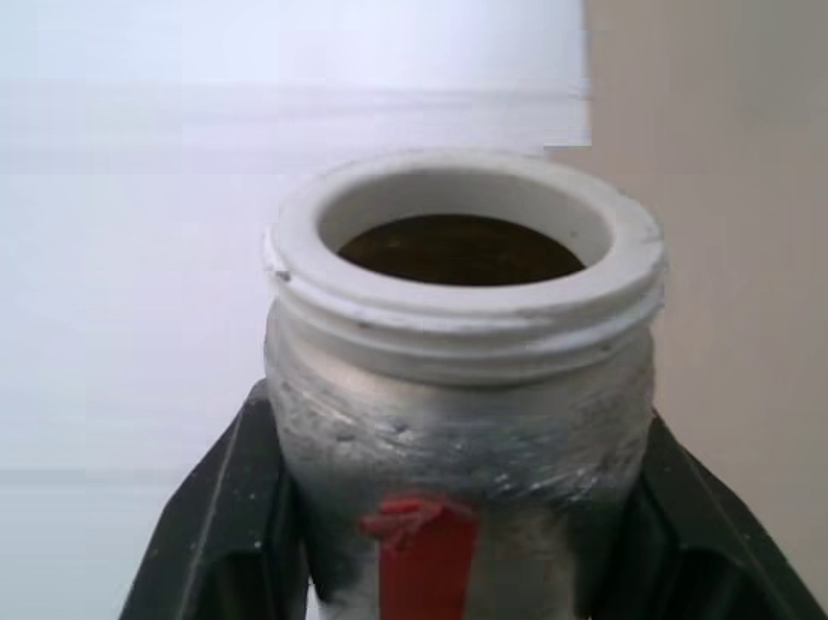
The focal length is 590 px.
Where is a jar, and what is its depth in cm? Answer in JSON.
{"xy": [487, 492], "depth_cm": 5.6}
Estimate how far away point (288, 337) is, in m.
0.06
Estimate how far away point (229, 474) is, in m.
0.07
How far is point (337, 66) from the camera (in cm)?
60.7
